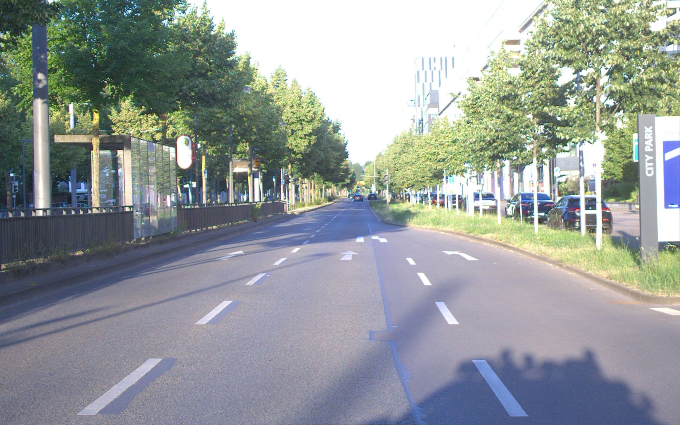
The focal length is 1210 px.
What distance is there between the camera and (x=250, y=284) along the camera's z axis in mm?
19838

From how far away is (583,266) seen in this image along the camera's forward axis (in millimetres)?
23685

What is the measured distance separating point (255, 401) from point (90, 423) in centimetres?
137

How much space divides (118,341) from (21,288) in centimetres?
551

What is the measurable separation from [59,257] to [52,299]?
448cm

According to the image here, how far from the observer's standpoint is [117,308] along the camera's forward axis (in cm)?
1582

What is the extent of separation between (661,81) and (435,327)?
14794mm

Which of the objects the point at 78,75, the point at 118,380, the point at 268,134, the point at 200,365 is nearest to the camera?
the point at 118,380

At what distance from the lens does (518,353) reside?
38.1ft

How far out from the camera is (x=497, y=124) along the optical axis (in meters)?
47.2

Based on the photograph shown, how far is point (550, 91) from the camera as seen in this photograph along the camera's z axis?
37868mm

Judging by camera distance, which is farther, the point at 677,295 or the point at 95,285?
the point at 95,285

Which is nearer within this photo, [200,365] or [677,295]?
[200,365]

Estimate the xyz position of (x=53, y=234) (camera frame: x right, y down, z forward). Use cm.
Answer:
(-506, 47, 2159)

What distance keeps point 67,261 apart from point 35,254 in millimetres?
1741

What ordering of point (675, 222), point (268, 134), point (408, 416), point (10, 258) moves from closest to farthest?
point (408, 416) → point (10, 258) → point (675, 222) → point (268, 134)

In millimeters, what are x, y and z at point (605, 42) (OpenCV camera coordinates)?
(6047, -3715, 27431)

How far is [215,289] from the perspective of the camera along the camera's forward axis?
1891cm

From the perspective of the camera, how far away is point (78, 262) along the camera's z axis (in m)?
22.6

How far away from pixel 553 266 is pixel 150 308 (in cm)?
1135

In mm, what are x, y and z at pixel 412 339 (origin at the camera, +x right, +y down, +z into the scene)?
(786, 1376, 12822)

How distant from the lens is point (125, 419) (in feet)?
27.3

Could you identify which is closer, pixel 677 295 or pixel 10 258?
pixel 677 295
